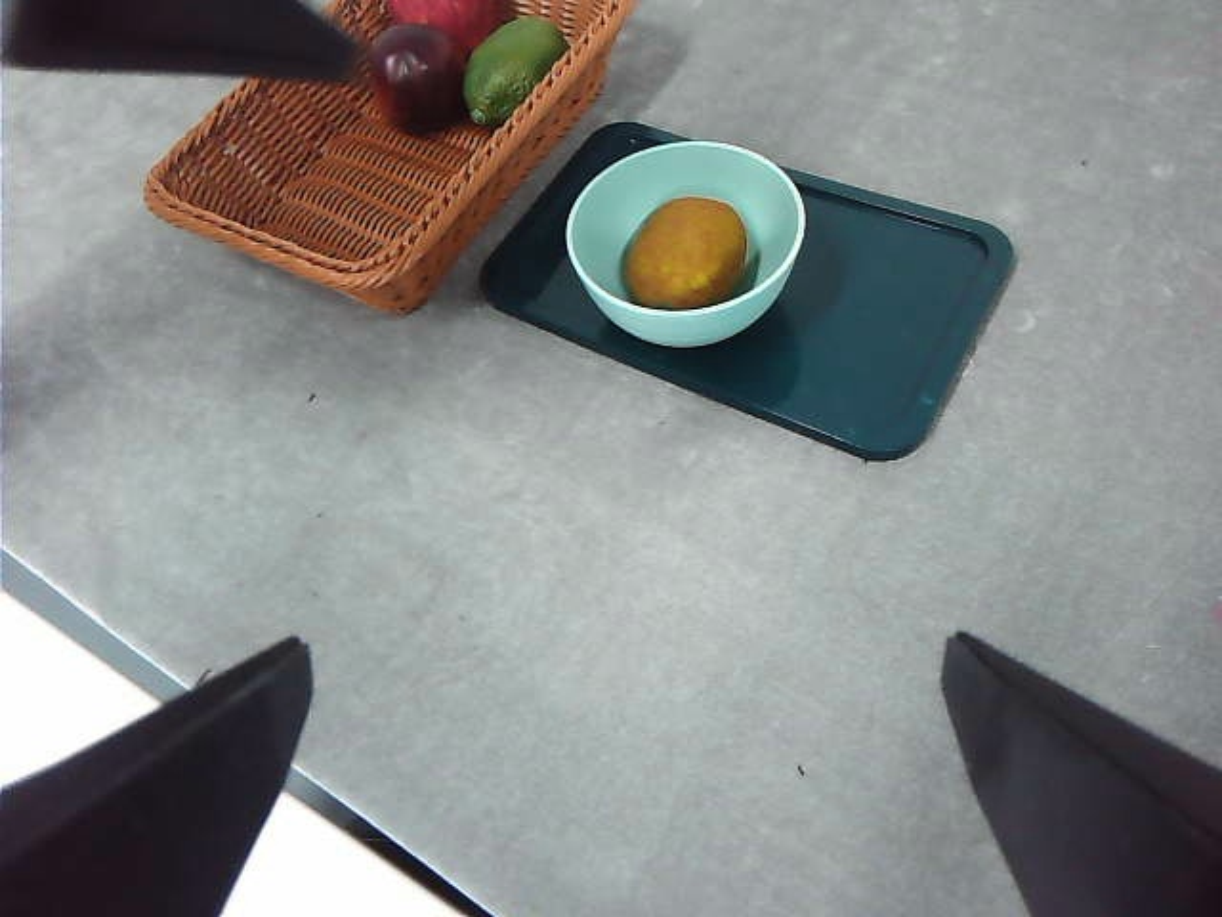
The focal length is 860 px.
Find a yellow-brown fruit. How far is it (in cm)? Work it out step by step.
Pixel: (688, 249)
Opposite edges: (627, 253), (745, 253)
Size in the image = 745 - 627 = 118 px
Physical size ~ 6.2 cm
Depth = focal length * physical size / size in the image = 860 * 6.2 / 118 = 45.2 cm
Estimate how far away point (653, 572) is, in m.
0.402
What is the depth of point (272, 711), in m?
0.111
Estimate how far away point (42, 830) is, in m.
0.075
